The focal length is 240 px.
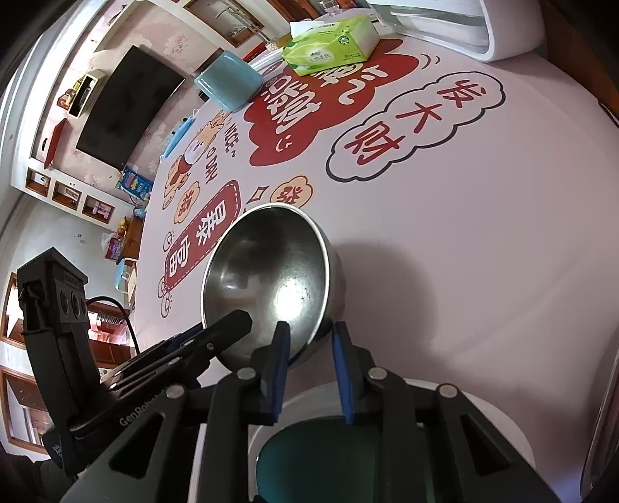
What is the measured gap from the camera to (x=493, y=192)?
0.406ft

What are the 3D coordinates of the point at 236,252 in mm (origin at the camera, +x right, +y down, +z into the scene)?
(-55, -10, 169)

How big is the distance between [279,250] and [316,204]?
67 millimetres

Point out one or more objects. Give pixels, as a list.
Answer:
- green plate (321,457)

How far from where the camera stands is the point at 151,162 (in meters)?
1.669

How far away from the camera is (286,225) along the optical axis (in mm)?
155

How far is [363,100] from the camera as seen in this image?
21.4 cm

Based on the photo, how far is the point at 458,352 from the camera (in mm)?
116

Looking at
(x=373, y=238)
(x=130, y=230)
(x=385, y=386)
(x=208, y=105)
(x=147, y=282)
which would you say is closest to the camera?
(x=385, y=386)

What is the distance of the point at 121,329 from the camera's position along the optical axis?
2.664 meters

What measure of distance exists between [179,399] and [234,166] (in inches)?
12.99

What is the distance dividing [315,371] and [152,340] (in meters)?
0.340

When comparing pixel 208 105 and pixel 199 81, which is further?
pixel 208 105

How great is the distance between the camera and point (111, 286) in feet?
8.107

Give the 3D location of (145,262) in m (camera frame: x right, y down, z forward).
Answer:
(-0.384, -0.008, 0.452)

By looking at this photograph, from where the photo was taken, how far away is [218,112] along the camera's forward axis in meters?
0.484

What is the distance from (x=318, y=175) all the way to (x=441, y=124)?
128 mm

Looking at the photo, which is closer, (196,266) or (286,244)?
(286,244)
